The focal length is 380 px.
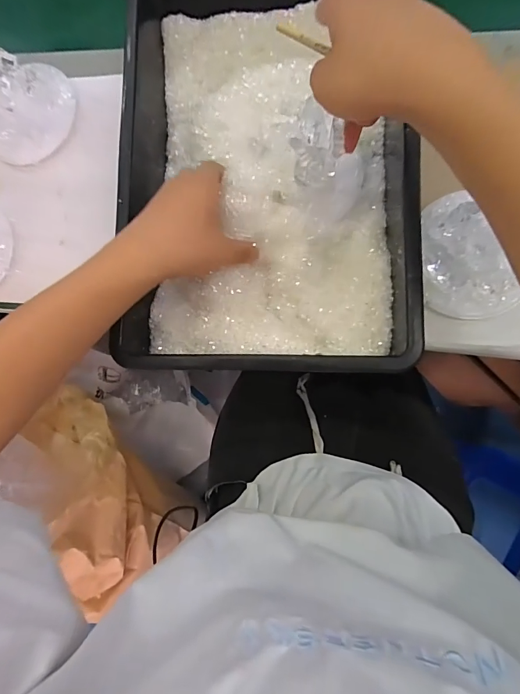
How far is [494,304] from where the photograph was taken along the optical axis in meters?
0.393

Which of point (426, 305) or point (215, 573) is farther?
point (426, 305)

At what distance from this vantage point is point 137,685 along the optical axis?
0.194 metres

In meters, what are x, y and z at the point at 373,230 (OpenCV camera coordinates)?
(0.115, -0.117, 0.406)

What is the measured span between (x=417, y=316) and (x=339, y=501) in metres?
0.234

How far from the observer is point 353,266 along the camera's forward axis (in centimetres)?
39.5

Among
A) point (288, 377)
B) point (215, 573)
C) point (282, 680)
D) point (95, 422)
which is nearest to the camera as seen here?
point (282, 680)

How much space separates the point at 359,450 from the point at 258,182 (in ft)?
1.158

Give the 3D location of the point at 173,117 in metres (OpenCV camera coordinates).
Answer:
(-0.102, -0.264, 0.462)

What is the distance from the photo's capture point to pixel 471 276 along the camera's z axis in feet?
1.296

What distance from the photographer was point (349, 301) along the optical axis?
38.0 centimetres

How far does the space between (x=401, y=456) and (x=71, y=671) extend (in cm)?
44.7

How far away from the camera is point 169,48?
1.485 ft

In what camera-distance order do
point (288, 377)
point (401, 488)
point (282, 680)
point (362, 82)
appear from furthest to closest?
point (288, 377) > point (401, 488) > point (362, 82) > point (282, 680)

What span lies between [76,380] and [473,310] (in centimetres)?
77.6

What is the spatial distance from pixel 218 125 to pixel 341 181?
0.148m

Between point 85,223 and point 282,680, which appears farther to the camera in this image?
point 85,223

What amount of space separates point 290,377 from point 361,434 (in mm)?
140

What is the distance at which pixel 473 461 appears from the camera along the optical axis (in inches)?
35.59

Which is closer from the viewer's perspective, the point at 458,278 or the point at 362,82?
the point at 362,82

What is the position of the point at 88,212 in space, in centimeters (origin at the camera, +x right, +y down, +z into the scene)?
(-21.6, -16.7, 48.7)

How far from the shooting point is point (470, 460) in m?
0.912

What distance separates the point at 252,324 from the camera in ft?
1.302
